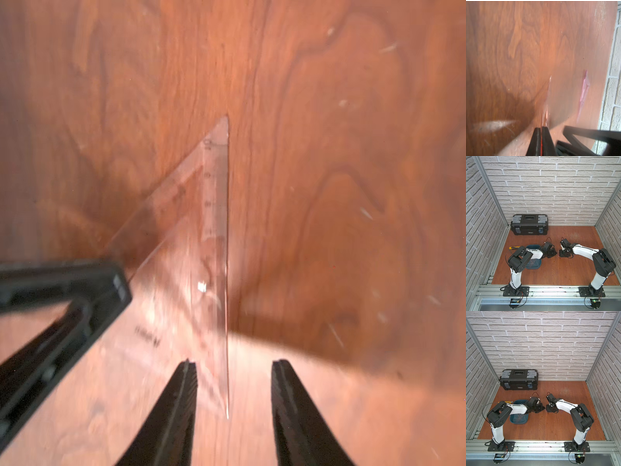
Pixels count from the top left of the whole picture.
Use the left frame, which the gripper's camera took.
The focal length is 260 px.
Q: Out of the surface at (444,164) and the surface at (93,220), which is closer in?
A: It looks like the surface at (444,164) is nearer.
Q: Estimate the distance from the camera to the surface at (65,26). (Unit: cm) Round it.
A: Approximately 10 cm.
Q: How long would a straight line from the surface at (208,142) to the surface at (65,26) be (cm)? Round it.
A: Just about 7 cm.
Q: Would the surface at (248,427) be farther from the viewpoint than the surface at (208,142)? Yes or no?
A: yes
